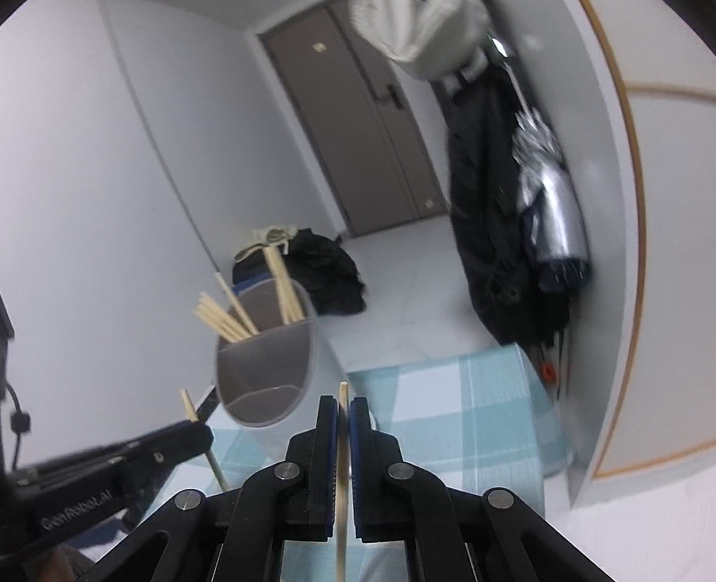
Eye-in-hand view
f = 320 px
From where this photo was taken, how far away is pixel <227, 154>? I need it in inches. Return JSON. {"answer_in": 63.9}
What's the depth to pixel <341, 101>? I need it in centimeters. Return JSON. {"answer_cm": 219.4}
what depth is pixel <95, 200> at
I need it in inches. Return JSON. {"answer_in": 34.3}
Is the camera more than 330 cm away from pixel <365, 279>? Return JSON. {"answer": false}
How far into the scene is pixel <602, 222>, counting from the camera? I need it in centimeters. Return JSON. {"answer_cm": 26.1}
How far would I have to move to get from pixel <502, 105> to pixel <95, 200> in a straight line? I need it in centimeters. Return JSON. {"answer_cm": 127.7}
